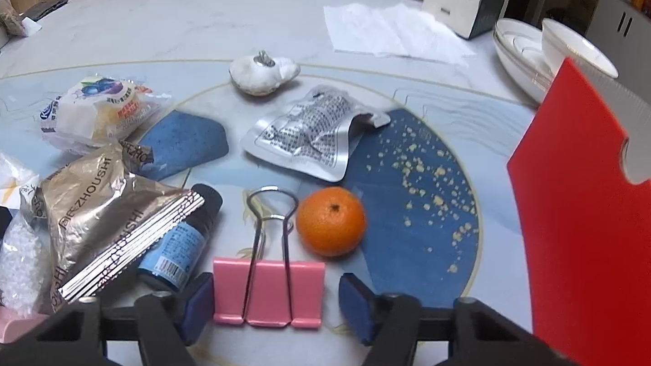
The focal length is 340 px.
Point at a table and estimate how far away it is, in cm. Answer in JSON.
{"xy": [197, 27], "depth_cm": 36.8}
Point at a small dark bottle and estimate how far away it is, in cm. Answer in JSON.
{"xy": [181, 243], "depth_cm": 16.0}
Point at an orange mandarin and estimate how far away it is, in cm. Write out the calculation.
Location: (331, 221)
Edges: (322, 188), (339, 256)
Size in pixels = √((339 - 322)² + (256 - 188)²) = 70 px
Actual size ≈ 3.6 cm
Depth = focal length · actual size / size in pixels = 340 · 3.6 / 70 = 17.5 cm
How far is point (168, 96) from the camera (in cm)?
27.1
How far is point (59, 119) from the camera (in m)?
0.191
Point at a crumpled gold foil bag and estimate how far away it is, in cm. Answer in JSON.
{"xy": [106, 217], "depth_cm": 15.2}
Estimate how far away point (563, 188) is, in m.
0.151
